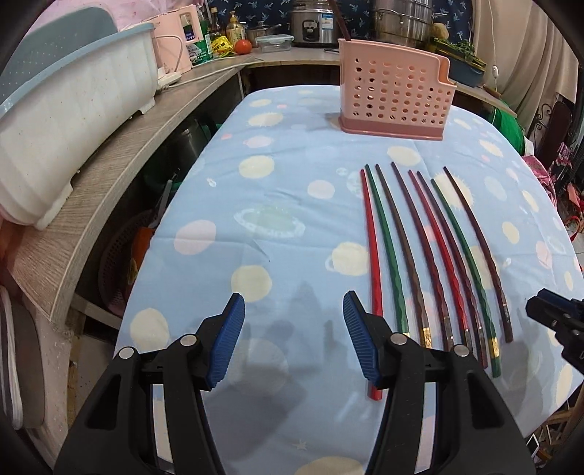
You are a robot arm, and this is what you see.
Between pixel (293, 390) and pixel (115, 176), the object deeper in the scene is pixel (115, 176).
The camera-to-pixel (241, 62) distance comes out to 18.4 in.
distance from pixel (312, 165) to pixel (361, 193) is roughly 2.9 in
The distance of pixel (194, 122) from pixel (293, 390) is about 25.1 in.
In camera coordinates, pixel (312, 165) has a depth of 10.5 in.
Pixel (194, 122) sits 20.5 in from the camera.
